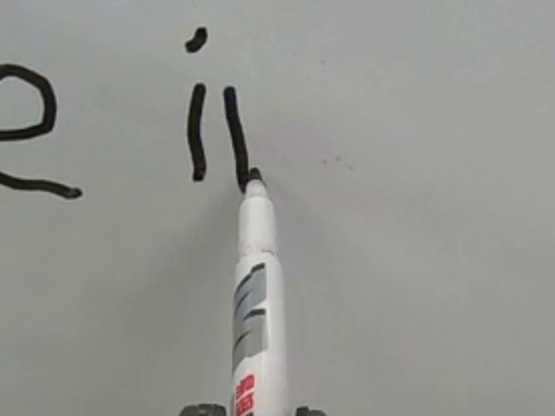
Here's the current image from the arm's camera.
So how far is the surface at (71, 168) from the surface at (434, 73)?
8.7cm
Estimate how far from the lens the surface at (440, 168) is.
21.4cm
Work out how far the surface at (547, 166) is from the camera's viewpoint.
21.5cm
